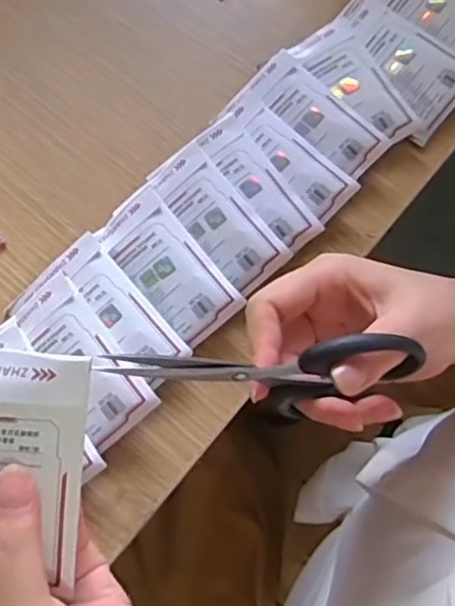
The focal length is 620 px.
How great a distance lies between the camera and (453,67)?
444mm

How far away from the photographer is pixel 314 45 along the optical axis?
0.439m

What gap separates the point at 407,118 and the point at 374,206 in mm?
66

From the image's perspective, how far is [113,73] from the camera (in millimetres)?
452

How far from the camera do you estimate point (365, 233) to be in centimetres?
42.3

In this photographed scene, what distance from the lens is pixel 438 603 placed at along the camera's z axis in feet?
0.885

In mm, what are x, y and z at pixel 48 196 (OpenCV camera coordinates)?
(-124, -75, 422)

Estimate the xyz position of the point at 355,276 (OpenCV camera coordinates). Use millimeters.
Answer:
(60, -14, 297)

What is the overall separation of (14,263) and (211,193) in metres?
0.139

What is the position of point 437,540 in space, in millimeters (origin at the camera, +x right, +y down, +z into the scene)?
(98, 110, 306)

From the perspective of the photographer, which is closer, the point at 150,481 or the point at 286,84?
the point at 150,481

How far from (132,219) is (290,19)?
0.213 m

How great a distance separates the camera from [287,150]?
1.367ft

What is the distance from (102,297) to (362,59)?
0.825 ft

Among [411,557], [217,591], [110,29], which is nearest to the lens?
[411,557]

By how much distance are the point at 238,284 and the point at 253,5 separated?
23.8 cm

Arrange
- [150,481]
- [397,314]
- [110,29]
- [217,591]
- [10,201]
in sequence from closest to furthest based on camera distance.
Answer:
[397,314] < [150,481] < [10,201] < [110,29] < [217,591]

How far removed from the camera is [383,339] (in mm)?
254

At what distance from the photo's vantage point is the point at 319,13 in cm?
48.0

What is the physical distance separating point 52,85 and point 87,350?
0.210 meters

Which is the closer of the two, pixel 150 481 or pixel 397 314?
pixel 397 314

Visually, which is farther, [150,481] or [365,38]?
[365,38]

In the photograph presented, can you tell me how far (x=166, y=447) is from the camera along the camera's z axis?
38.0 cm
